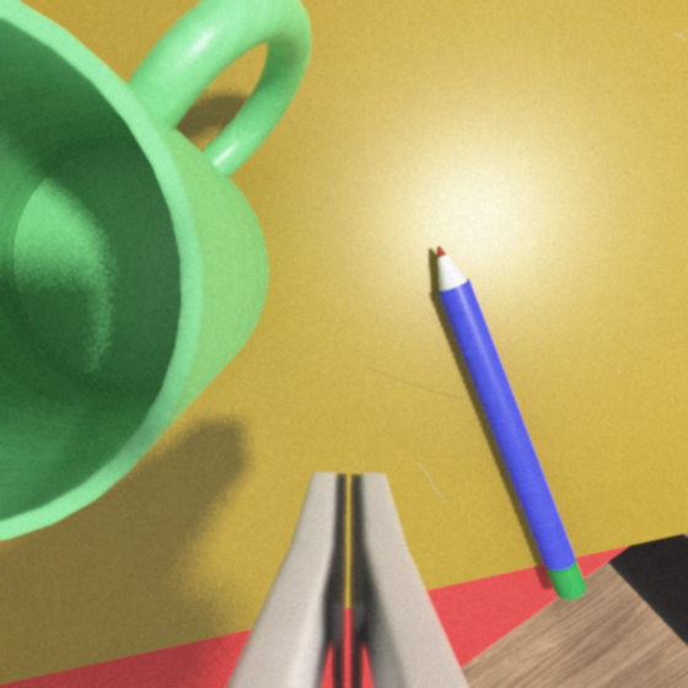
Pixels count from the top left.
Taking depth into account, what's the distance between the mug at (x=121, y=242) and the marker at (x=508, y=428)?
(a) 0.733m
(b) 0.140m
(c) 0.243m
(d) 0.422m
(b)
Depth to the marker at (x=508, y=428), please.
(a) 0.334m
(b) 0.179m
(b)
What distance is the mug at (x=121, y=242) from the camera at?
(a) 0.172m
(b) 0.094m
(a)
What's the front-to-back distance from the spot at (x=257, y=33) to the spot at (x=638, y=227), relative to the camera?
(a) 0.045m
(b) 0.177m
(c) 0.090m
(c)
Distance from camera to the spot at (x=238, y=585): does it exceed 0.1m?
(a) Yes
(b) No
(a)
